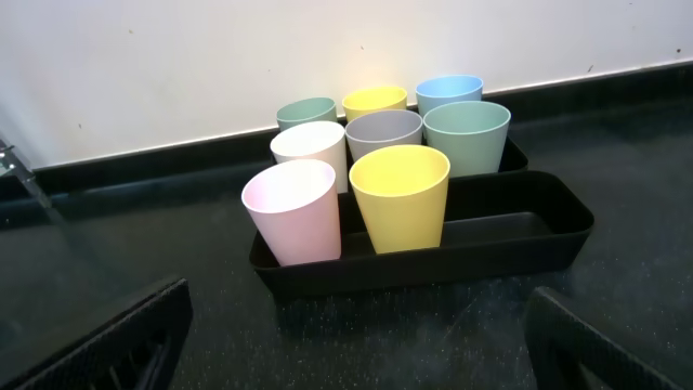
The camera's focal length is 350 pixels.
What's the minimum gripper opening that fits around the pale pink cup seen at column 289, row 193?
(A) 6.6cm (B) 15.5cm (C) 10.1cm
(A)
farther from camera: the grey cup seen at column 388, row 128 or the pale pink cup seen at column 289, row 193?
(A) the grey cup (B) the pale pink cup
(A)
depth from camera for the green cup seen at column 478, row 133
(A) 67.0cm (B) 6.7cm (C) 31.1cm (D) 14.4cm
(C)
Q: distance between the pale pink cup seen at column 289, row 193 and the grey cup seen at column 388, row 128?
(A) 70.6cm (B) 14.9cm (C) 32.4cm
(B)
